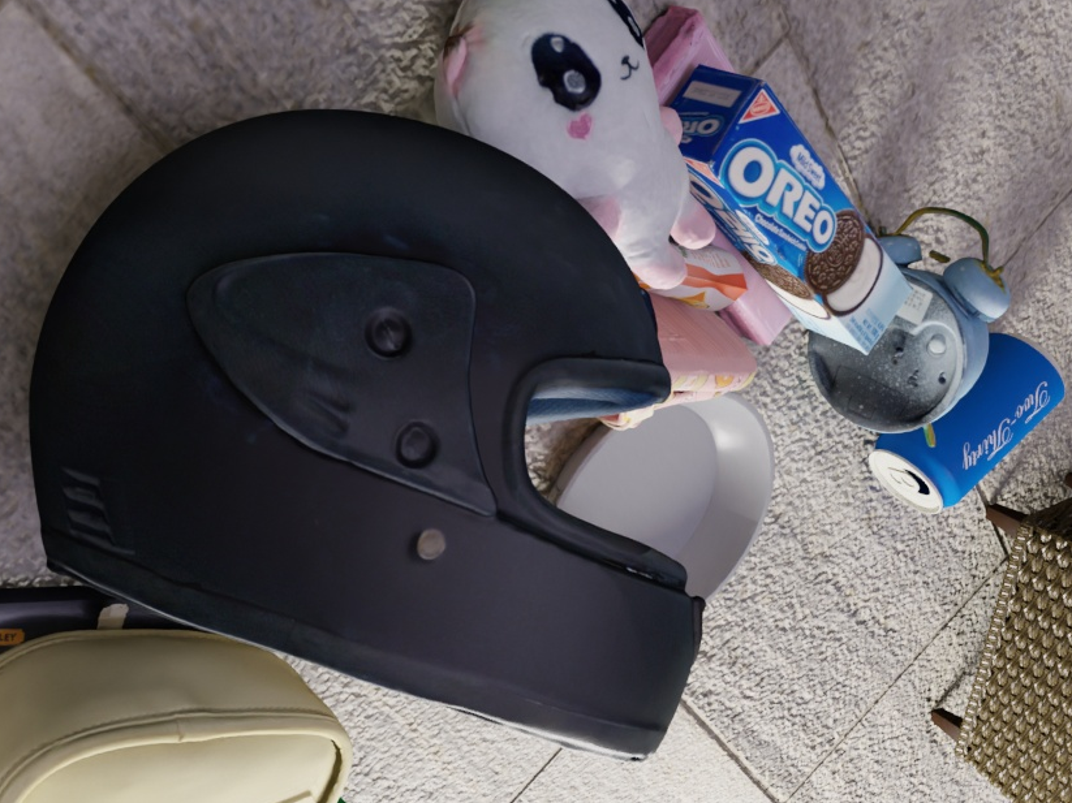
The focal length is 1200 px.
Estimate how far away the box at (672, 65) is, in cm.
74.9
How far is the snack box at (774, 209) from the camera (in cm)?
72.2
